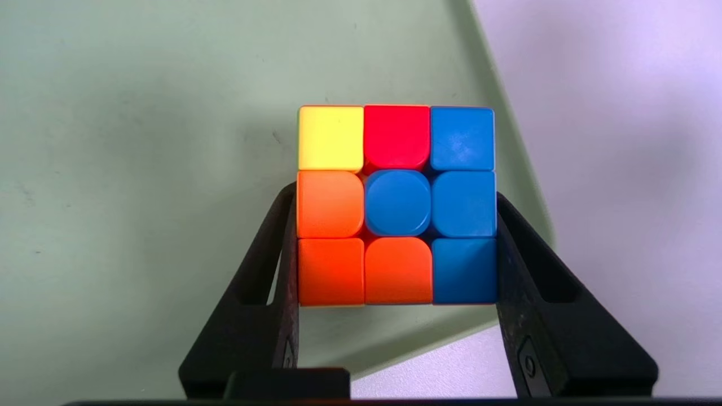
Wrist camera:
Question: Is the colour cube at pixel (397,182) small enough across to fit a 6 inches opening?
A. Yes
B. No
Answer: A

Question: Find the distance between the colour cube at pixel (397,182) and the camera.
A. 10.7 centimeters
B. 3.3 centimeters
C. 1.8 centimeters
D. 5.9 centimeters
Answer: A

